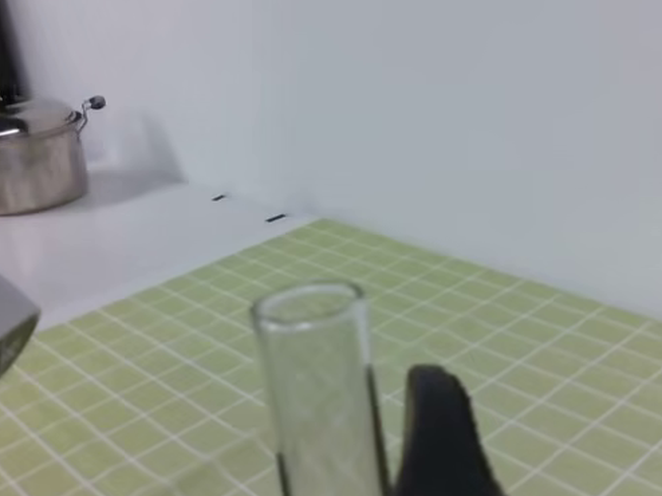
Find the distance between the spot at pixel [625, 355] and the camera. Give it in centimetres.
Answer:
73.0
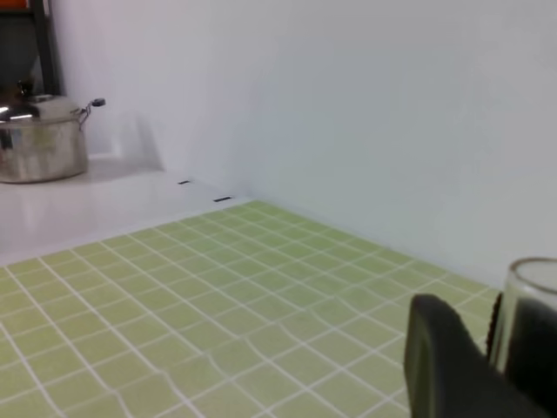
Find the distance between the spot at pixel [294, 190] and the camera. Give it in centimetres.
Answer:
80.3
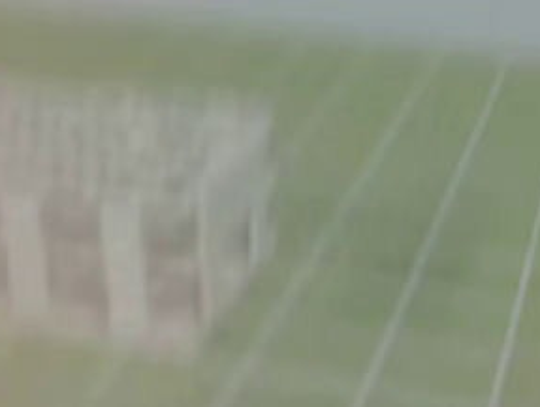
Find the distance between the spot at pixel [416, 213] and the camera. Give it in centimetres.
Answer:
55.4
